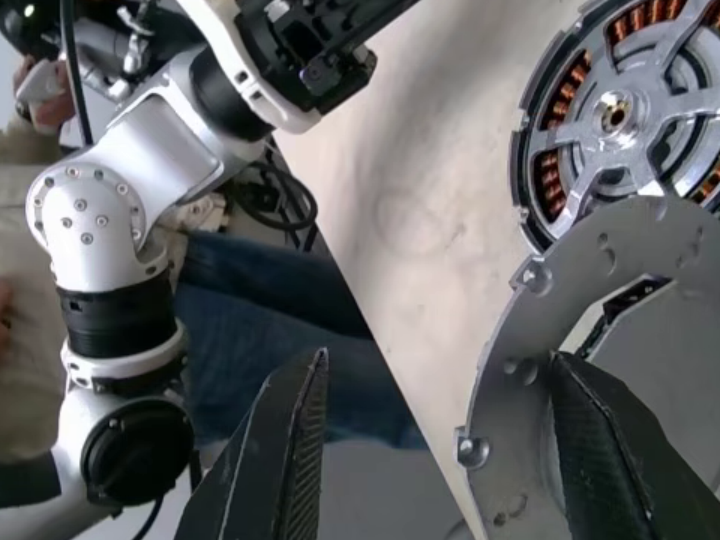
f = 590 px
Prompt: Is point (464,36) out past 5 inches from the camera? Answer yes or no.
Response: yes

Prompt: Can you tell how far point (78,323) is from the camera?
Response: Point (78,323) sits about 11.5 inches away.

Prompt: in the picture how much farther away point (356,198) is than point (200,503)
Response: 12.3 inches farther.

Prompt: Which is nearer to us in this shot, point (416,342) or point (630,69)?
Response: It's point (630,69).

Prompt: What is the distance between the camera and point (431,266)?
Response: Point (431,266) sits about 11.5 inches away.

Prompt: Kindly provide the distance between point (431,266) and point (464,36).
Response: ~4.5 inches

